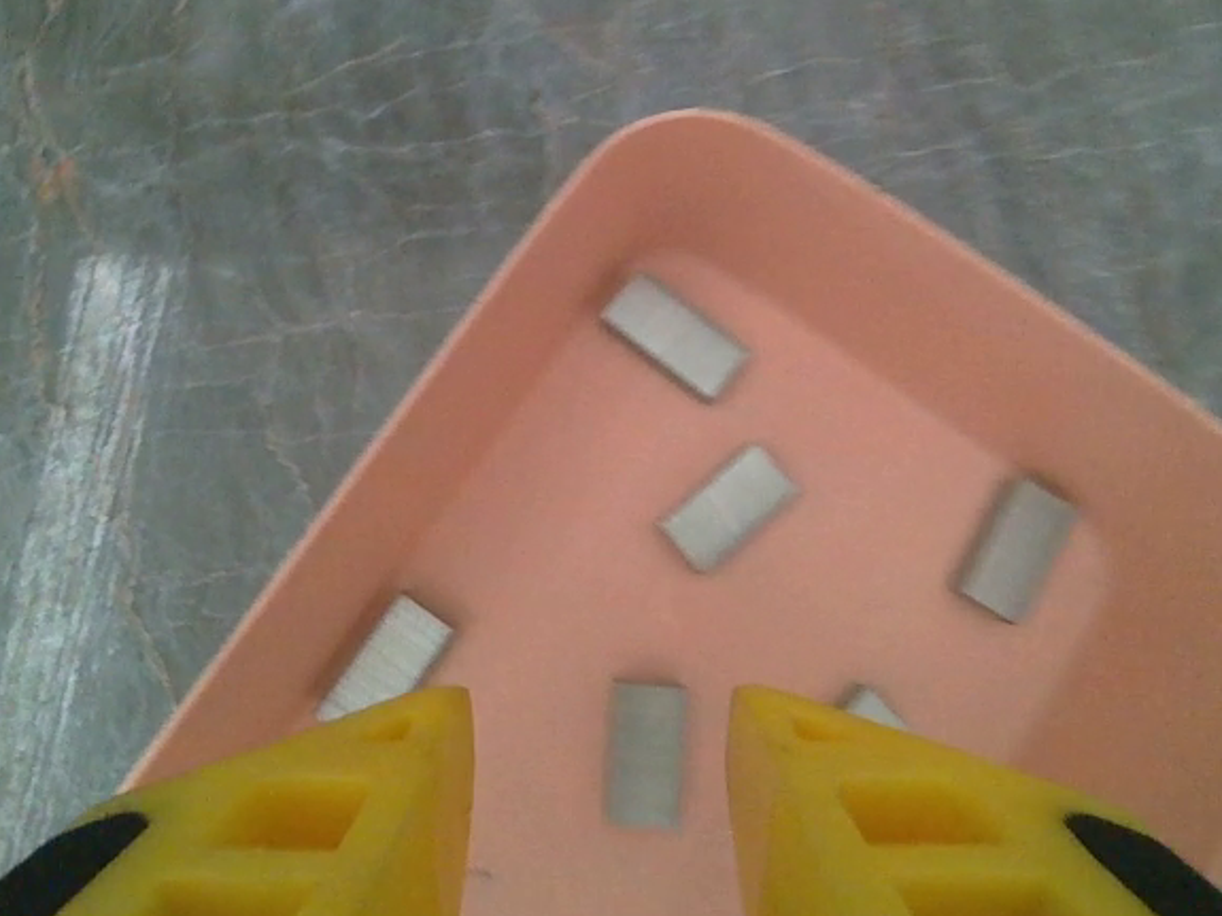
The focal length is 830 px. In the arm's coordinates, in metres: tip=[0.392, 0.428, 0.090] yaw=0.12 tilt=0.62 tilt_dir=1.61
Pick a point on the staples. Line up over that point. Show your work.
Staples: pixel (725, 509)
Going straight down, the gripper lands at: (584, 657)
Offset right in the image: about 0.025 m
Offset up in the image: about 0.027 m
Image right, in the arm's axes = (cos(yaw), sin(yaw)) = (cos(0.12), sin(0.12)) = (0.993, 0.120)
Image up, in the arm's axes = (-sin(yaw), cos(yaw)) = (-0.120, 0.993)
Move = offset right * image right + offset up * image up = 0.025 * (0.993, 0.120) + 0.027 * (-0.120, 0.993) = (0.022, 0.030) m
New position = tip + move = (0.392, 0.428) + (0.022, 0.030) = (0.414, 0.458) m
Distance to move = sqrt(0.022^2 + 0.030^2) = 0.037 m
Lined up before moving (within 0.02 m)? 0.037 >= 0.02, so no
